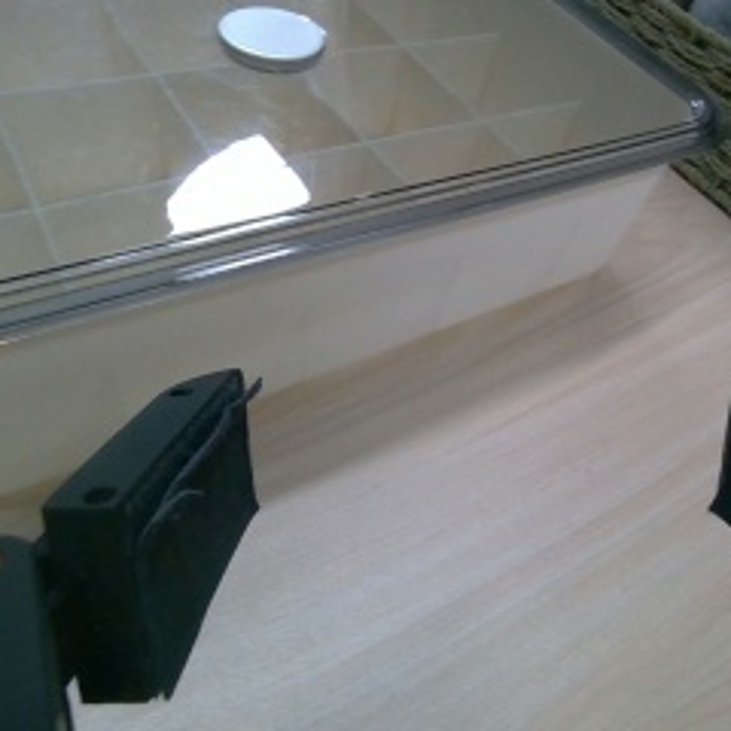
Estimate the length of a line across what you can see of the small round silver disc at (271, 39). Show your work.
True size ~ 3.4 cm
Endpoints: (220, 39), (324, 39)
Apparent size = 324 - 220 = 104 px
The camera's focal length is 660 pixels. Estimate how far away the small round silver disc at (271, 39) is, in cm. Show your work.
Distance = focal length * true size / apparent size = 660 * 3.4 / 104 = 21.6 cm
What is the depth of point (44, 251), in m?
0.19
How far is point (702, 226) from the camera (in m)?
0.35
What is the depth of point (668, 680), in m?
0.20
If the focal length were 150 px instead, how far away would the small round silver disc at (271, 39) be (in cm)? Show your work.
Distance = focal length * true size / apparent size = 150 * 3.4 / 104 = 4.9 cm
